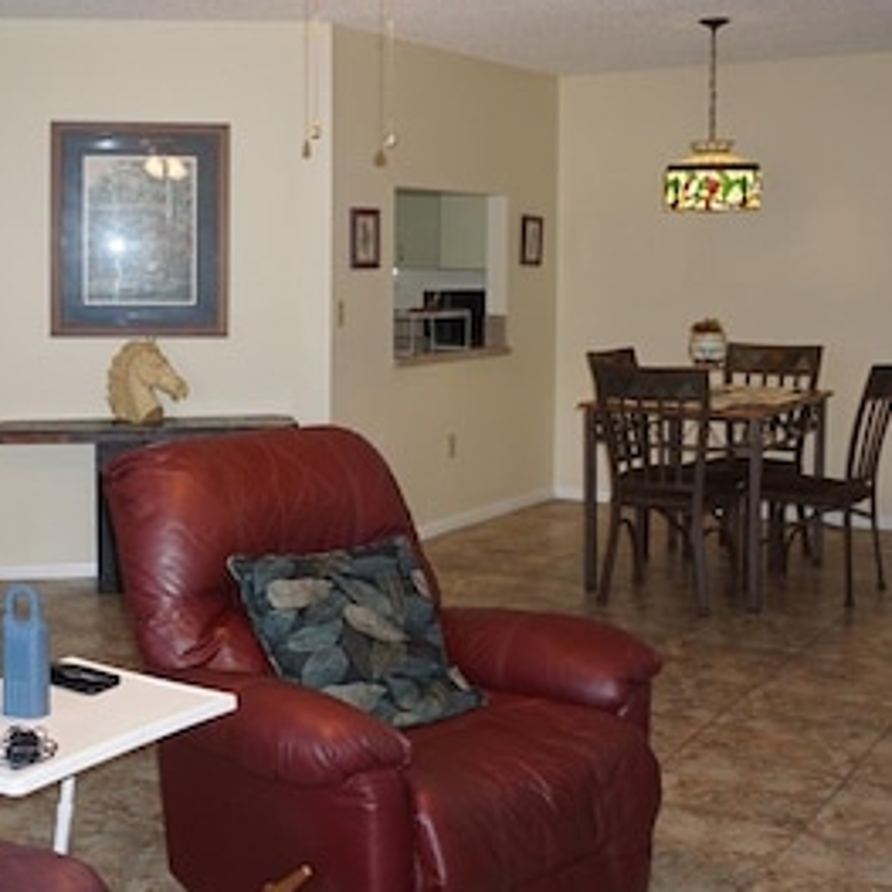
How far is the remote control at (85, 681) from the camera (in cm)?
263.0
